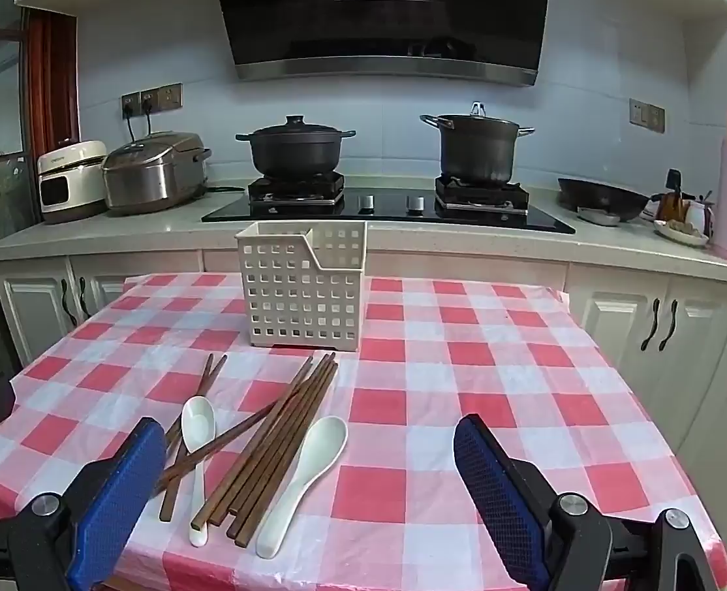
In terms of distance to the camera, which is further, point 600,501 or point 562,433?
point 562,433

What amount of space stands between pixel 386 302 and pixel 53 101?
1514 mm

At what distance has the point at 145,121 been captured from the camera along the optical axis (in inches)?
47.00

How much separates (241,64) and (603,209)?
43.90 inches

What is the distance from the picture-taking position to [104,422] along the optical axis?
1.114 feet

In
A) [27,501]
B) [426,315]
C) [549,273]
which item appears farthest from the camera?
[549,273]

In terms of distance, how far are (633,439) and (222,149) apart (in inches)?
52.61

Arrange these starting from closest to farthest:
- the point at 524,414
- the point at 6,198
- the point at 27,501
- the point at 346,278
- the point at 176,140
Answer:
1. the point at 27,501
2. the point at 524,414
3. the point at 346,278
4. the point at 176,140
5. the point at 6,198

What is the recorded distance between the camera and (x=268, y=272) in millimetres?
460

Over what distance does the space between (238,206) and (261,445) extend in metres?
0.715

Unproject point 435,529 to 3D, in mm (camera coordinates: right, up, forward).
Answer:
(58, -169, 257)

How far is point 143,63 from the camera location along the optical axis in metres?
1.108

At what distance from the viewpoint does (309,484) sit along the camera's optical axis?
0.920 ft

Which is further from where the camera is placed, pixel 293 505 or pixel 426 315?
pixel 426 315

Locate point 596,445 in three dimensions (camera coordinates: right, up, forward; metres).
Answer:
(0.235, -0.141, 0.329)

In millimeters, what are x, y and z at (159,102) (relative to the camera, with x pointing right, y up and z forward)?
(-687, 691, 1164)

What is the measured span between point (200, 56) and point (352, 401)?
127.1 cm

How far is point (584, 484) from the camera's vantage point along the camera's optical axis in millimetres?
285

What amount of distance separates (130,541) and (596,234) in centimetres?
93.8

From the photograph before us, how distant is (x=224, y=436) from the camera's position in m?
0.330

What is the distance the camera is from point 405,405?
0.397 metres

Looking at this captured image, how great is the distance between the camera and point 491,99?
113.6 centimetres

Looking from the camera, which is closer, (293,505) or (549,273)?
(293,505)
